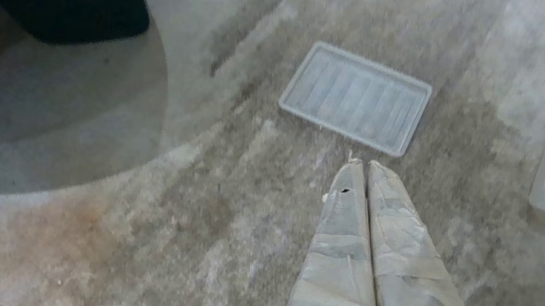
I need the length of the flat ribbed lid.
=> About 0.28 m, I think.
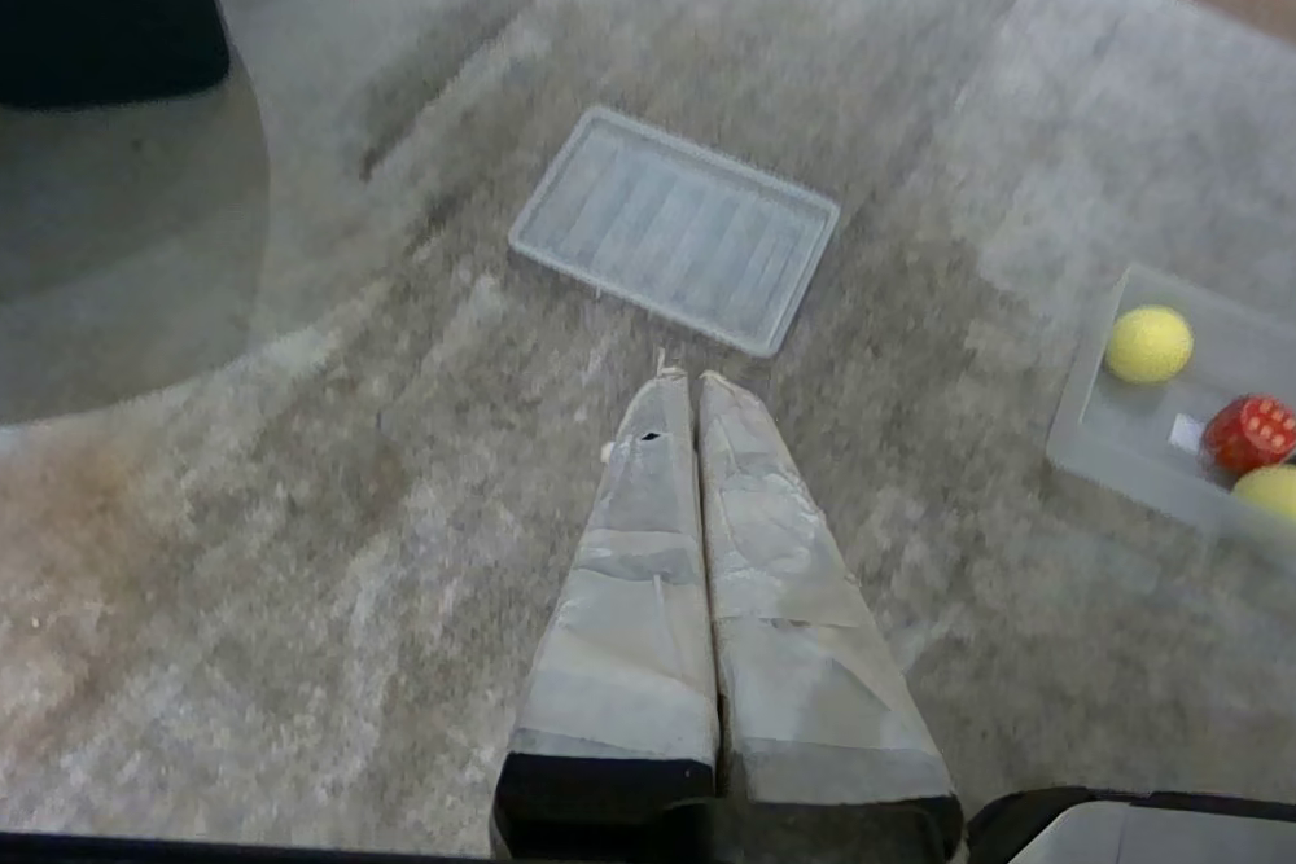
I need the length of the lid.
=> About 0.27 m, I think.
